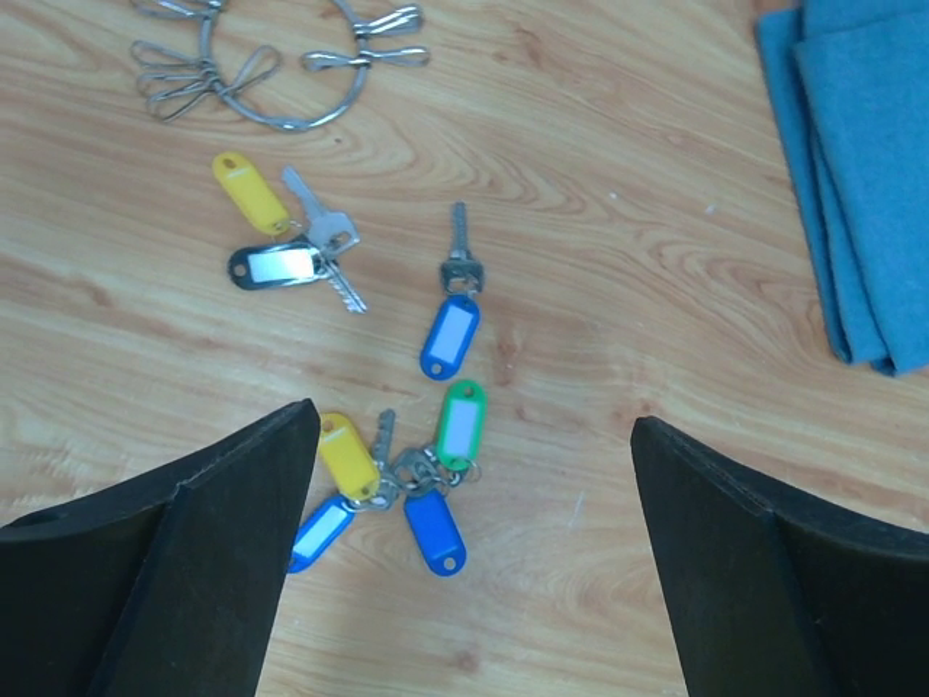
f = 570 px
Input: Suppose the planner mirrors the frame horizontally. Which side, left or right, holds the yellow-tagged key @ (250, 192)?
Output: right
Input: If tape were laid horizontally from the left edge of the picture, which would it reach using less tape, the dark grey tag @ (279, 265) or the blue-tagged key @ (449, 334)?
Output: the dark grey tag
Input: If the arm adds an item to the left end of the row formed by the green tag @ (460, 424) and the yellow-tagged key @ (250, 192), which one does it go next to, the yellow-tagged key @ (250, 192) or the green tag @ (460, 424)?
Output: the yellow-tagged key
Input: Which image half, right or left, should the arm drop a lid in so it shares a side with the dark grey tag @ (279, 265)?
Output: left
